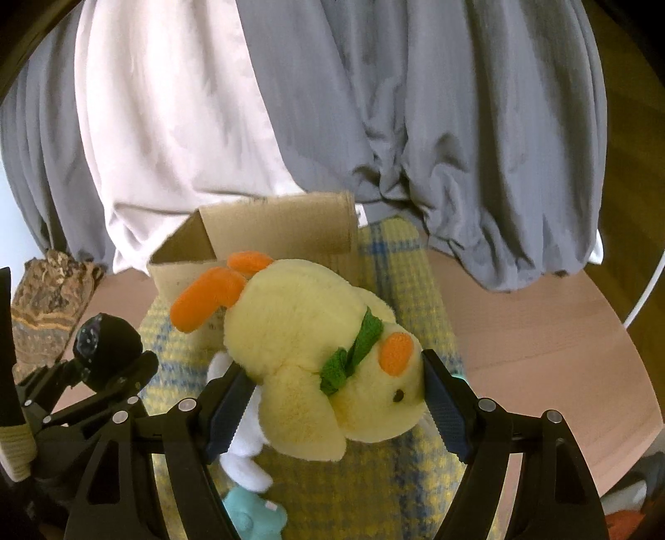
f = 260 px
<question>Any idea how far the spot at [153, 266] is from the yellow plush chick at [316, 345]? I need it in mm. Format: JSON</question>
<answer>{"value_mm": 232}</answer>
<question>The spot at [197, 95] farther than the yellow plush chick at [316, 345] by? I need it in mm. Format: JSON</question>
<answer>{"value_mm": 199}</answer>
<question>how far apart the spot at [442, 404] and the spot at [557, 281]
I need it in mm. Format: JSON</question>
<answer>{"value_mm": 512}</answer>
<question>Does the spot at [501, 316] or the spot at [137, 246] sit farther from the camera? Format: JSON</question>
<answer>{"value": "spot at [137, 246]"}</answer>
